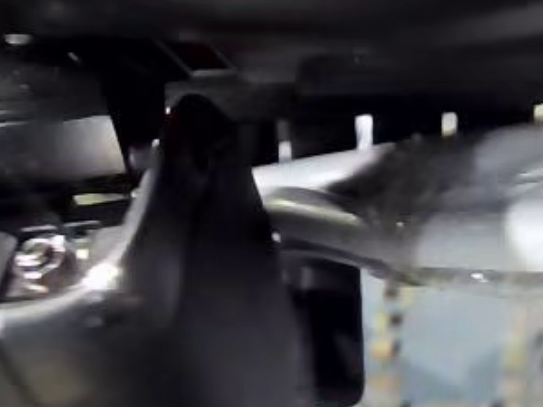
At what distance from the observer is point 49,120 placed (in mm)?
64

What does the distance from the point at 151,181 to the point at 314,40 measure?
2.3 centimetres

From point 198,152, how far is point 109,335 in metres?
0.02

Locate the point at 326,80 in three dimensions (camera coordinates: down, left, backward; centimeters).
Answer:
(-1.5, -0.7, -6.8)

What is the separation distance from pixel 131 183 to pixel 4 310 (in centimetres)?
2.0

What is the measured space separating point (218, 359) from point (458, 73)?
4.4cm

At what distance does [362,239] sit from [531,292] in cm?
2.6

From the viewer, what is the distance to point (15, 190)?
6.7cm

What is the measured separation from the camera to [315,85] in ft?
0.23

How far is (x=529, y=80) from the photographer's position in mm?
69

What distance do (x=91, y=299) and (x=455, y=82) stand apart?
5.0 centimetres

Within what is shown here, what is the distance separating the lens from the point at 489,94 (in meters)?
0.08

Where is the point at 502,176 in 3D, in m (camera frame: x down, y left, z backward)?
(-0.004, -0.032, -0.073)

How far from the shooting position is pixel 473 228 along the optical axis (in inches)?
2.86

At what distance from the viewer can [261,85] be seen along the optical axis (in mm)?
83

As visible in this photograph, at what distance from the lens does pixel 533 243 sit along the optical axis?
67 mm

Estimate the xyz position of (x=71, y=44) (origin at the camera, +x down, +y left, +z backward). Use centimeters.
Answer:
(-1.8, 2.2, -6.2)

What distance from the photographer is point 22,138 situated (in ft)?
0.21
